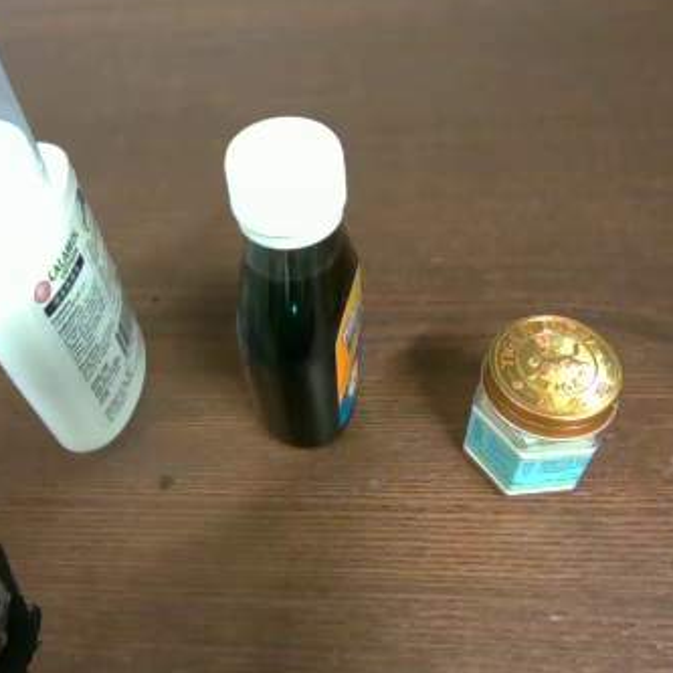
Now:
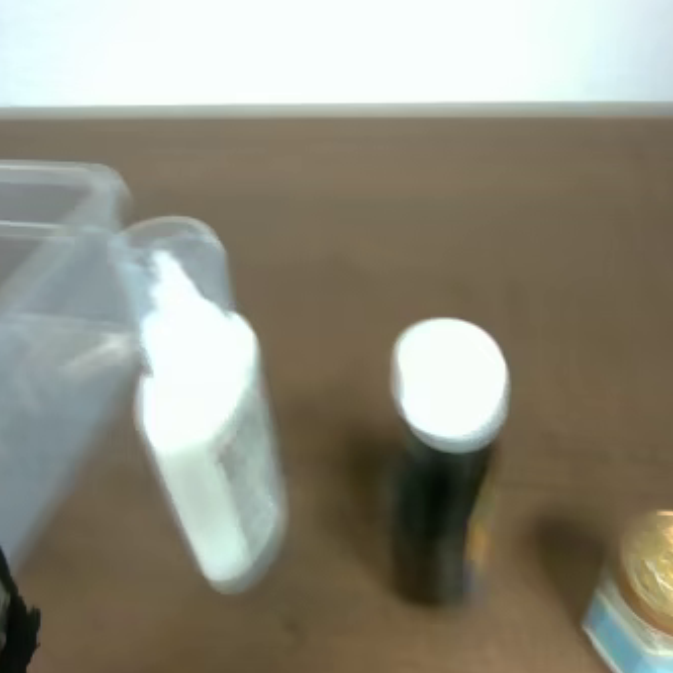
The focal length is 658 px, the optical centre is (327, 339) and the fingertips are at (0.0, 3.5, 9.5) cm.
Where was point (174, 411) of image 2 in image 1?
out of view
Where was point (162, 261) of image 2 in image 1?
out of view
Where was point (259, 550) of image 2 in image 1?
[121, 411]
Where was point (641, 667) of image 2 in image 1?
[519, 475]
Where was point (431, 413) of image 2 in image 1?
[266, 216]
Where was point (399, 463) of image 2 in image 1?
[245, 286]
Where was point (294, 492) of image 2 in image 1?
[154, 349]
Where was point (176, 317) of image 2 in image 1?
out of view
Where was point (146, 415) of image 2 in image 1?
out of view
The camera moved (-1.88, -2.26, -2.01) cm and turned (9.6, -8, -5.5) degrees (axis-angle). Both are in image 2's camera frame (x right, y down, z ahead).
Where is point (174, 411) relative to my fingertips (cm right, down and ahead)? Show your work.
Match in image 1: out of view, so can't triangulate
Depth ≈ 20.1 cm
Right of the camera = (x - centre x) · depth / focal length = (174 - 327) · 20.1 / 658 = -4.7 cm
Down from the camera = (y - centre y) · depth / focal length = (411 - 339) · 20.1 / 658 = 2.2 cm
From the fingertips = (right, down, depth) - fingertips = (-4.7, 2.2, 20.1) - (0.0, 3.5, 9.5) = (-4.7, -1.3, 10.6) cm
Between the fingers? no
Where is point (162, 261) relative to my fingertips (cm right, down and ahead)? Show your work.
Match in image 1: out of view, so can't triangulate
Depth ≈ 19.0 cm
Right of the camera = (x - centre x) · depth / focal length = (162 - 327) · 19.0 / 658 = -4.8 cm
Down from the camera = (y - centre y) · depth / focal length = (261 - 339) · 19.0 / 658 = -2.3 cm
From the fingertips = (right, down, depth) - fingertips = (-4.8, -2.3, 19.0) - (0.0, 3.5, 9.5) = (-4.8, -5.8, 9.5) cm
Between the fingers? no
